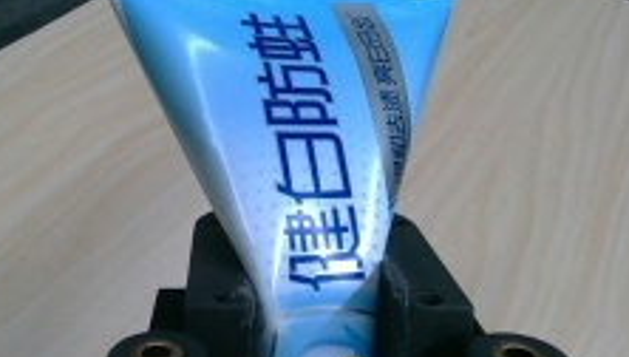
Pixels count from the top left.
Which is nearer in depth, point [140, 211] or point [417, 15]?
point [417, 15]

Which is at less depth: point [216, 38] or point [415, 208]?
point [216, 38]

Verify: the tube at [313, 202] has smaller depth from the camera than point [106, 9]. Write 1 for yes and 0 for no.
1

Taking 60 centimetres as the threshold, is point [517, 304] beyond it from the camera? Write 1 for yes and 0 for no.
0

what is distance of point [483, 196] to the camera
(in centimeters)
29.9 centimetres

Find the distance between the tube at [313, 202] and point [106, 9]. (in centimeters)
27.9 centimetres

